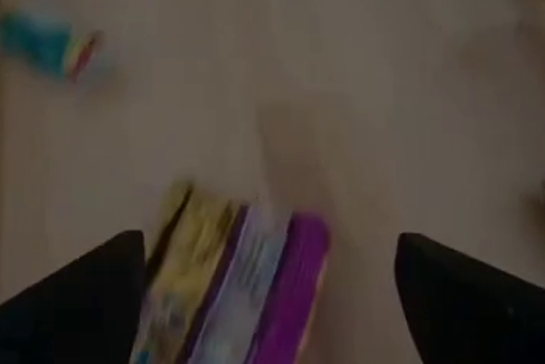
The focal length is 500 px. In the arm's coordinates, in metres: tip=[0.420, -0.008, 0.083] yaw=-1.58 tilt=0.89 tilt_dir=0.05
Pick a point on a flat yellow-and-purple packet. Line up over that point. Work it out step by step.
Flat yellow-and-purple packet: pixel (235, 313)
Spot straight below the gripper: (277, 338)
Error right in the picture ≈ -0.015 m
Error up in the picture ≈ 0.010 m
Picture right, in the arm's axes = (cos(yaw), sin(yaw)) = (cos(-1.58), sin(-1.58)) = (-0.009, -1.000)
Picture up, in the arm's axes = (-sin(yaw), cos(yaw)) = (1.000, -0.009)
Move = error right × picture right + error up × picture up = -0.015 × (-0.009, -1.000) + 0.010 × (1.000, -0.009) = (0.010, 0.015) m
New position = tip + move = (0.420, -0.008) + (0.010, 0.015) = (0.430, 0.007) m
Length of the move = √(0.010² + 0.015²) = 0.018 m
Already lined up (within 0.02 m)? 0.018 < 0.02, so yes
